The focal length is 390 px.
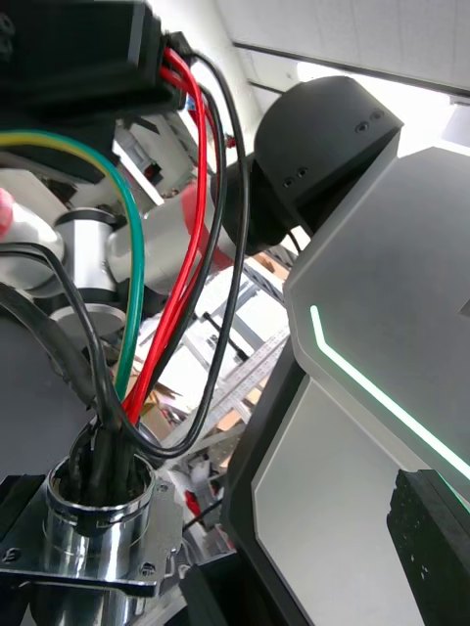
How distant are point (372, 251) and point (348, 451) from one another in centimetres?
9.7

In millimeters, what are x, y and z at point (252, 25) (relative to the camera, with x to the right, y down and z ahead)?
(160, -2253, 2987)

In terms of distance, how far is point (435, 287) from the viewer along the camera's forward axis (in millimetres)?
165

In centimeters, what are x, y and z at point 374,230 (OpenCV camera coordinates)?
(7.0, -4.0, 18.9)

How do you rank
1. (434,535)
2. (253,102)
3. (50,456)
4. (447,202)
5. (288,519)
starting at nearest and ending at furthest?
(434,535) → (447,202) → (288,519) → (50,456) → (253,102)

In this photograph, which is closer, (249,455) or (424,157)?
(424,157)

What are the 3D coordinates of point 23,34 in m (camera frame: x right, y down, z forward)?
(-0.071, -0.096, 0.131)

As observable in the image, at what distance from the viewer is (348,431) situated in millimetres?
185

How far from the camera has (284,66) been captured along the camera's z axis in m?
3.039

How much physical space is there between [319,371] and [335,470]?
1.91 inches

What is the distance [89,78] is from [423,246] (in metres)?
0.151

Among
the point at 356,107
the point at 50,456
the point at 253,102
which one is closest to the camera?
the point at 356,107

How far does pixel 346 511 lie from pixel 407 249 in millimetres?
125

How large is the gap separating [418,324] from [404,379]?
2.5cm

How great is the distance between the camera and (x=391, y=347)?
172 millimetres

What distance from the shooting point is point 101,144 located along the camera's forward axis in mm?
167

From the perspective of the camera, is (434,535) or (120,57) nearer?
(434,535)

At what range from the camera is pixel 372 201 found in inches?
7.53

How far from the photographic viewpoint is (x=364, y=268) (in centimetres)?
18.9

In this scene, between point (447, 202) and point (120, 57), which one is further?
point (447, 202)

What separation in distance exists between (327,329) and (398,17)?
9.517 feet

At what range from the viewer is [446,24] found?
2.155m

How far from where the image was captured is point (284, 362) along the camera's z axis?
234 mm
